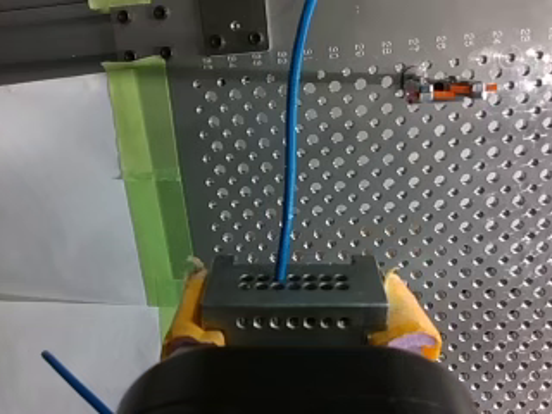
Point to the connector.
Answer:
(294, 299)

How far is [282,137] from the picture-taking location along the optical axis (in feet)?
1.395

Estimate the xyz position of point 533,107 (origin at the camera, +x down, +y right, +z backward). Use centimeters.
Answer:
(-7.5, 19.6, -39.6)

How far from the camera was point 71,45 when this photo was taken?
432 millimetres

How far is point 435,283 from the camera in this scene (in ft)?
1.449

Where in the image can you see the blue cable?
(288, 156)

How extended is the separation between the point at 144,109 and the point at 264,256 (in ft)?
0.523

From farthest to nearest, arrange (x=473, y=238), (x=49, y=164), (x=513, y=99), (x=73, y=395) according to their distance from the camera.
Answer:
(x=73, y=395)
(x=49, y=164)
(x=473, y=238)
(x=513, y=99)

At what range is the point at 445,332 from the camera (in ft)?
1.485

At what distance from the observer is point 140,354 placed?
1.639ft

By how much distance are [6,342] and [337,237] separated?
0.347 meters

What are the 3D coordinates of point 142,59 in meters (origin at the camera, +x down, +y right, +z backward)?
(-0.117, -0.106, -0.421)

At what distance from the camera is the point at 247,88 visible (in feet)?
1.372

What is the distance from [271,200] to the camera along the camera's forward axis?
17.34 inches

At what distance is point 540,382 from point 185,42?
1.375 ft

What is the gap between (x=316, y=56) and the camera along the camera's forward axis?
0.405 metres

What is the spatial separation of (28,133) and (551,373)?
1.640 ft

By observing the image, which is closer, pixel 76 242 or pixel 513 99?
pixel 513 99

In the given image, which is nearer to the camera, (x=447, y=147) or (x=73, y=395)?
(x=447, y=147)
